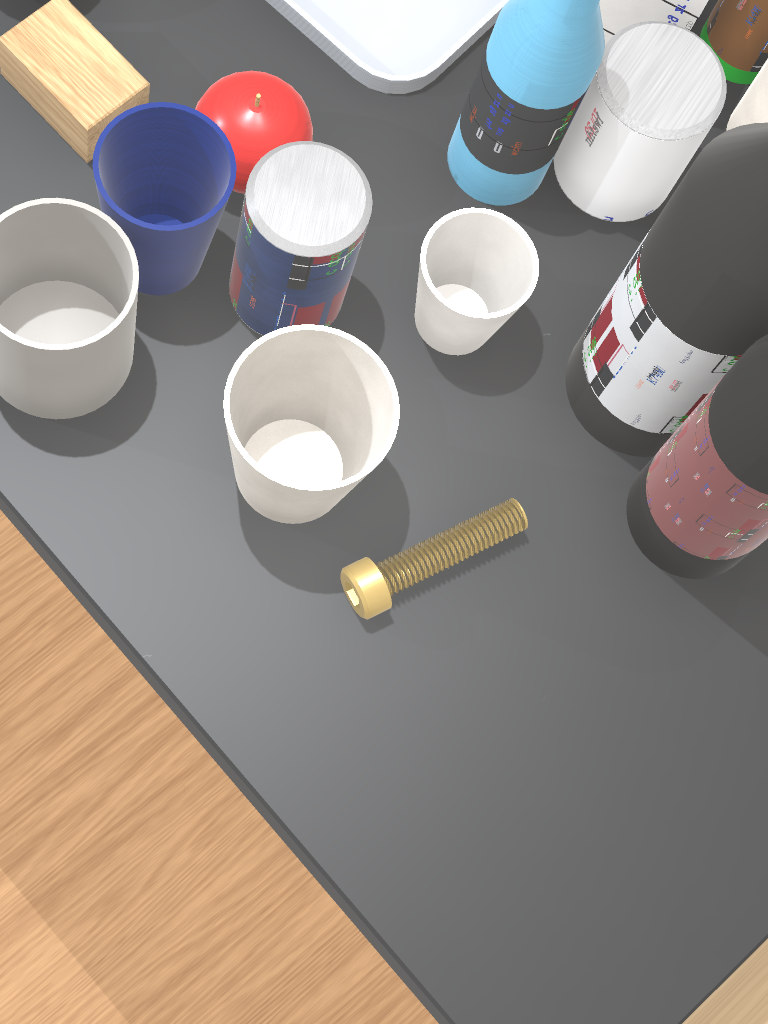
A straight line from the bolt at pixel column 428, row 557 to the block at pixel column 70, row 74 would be 34 cm long.
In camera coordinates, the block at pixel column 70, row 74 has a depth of 107 cm.
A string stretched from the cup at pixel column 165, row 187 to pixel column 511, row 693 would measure 34 cm.
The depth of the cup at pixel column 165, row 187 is 107 cm.
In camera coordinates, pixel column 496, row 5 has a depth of 116 cm.
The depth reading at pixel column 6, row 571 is 197 cm.
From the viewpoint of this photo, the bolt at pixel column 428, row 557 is 103 cm away.
